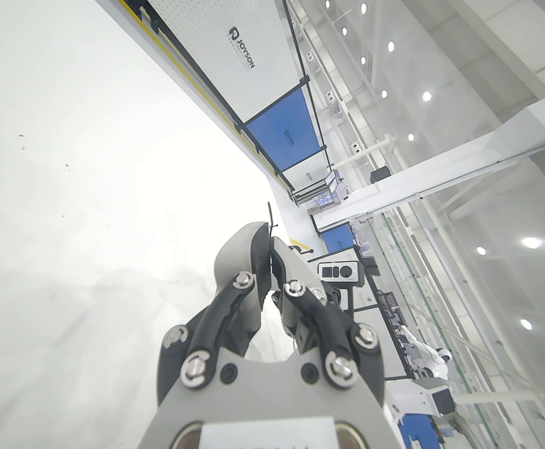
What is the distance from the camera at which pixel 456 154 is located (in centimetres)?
329.0

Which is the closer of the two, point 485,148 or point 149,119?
point 149,119

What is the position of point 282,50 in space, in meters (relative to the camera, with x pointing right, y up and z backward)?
(0.106, 1.847, -1.874)

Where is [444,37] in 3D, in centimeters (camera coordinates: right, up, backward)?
(302.5, 353.0, -321.4)

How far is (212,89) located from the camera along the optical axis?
207.6 cm

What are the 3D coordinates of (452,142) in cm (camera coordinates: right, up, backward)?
(356.8, 188.0, -371.9)

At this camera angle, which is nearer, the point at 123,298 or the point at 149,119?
the point at 123,298

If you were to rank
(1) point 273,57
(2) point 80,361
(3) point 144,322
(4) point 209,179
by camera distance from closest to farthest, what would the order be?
1. (2) point 80,361
2. (3) point 144,322
3. (4) point 209,179
4. (1) point 273,57

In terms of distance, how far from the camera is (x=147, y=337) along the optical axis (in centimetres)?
17.3

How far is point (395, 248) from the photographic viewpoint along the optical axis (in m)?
5.174

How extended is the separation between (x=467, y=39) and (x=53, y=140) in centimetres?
531.4

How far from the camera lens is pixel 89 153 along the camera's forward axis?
18.8 centimetres

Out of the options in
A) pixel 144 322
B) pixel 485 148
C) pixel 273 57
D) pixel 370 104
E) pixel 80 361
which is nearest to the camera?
pixel 80 361

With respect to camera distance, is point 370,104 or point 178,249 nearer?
point 178,249

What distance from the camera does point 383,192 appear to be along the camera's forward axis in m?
3.902

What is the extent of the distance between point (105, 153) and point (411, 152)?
6.167 meters

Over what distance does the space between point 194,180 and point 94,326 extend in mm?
247

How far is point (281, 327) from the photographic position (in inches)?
15.93

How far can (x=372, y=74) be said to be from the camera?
4.982 metres

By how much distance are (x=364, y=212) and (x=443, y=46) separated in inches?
125.28

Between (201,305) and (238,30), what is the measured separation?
2.406m

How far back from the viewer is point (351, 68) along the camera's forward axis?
5379 mm

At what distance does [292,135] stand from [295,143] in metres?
0.152
